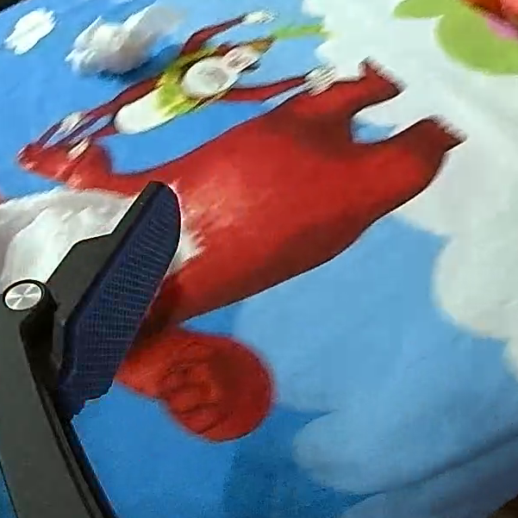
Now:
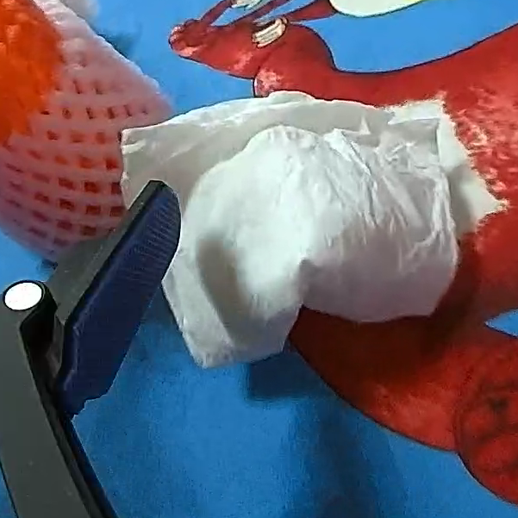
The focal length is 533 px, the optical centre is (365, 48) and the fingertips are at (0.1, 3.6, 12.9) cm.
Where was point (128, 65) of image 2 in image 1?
out of view
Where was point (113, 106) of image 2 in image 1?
out of view
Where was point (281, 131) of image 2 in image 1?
[52, 210]
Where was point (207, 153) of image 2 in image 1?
[14, 226]
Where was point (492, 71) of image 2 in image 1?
[208, 164]
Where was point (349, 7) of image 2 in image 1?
[128, 126]
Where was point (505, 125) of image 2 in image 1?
[208, 201]
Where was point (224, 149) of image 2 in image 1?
[23, 223]
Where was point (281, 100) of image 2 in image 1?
[58, 192]
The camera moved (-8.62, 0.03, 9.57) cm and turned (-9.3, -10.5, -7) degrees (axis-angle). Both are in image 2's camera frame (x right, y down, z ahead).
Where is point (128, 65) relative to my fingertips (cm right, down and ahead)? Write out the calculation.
In image 1: out of view, so can't triangulate
Depth ≈ 15.9 cm
Right of the camera ≈ -7.6 cm
Down from the camera ≈ 0.6 cm
From the fingertips = (right, down, depth) - fingertips = (-7.6, 0.6, 15.9) - (0.1, 3.6, 12.9) = (-7.7, -3.0, 3.0) cm
Between the fingers? no
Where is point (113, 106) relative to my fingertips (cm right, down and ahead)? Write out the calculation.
In image 1: out of view, so can't triangulate
Depth ≈ 14.4 cm
Right of the camera ≈ -7.4 cm
Down from the camera ≈ 1.7 cm
From the fingertips = (right, down, depth) - fingertips = (-7.4, 1.7, 14.4) - (0.1, 3.6, 12.9) = (-7.5, -1.9, 1.5) cm
Between the fingers? no
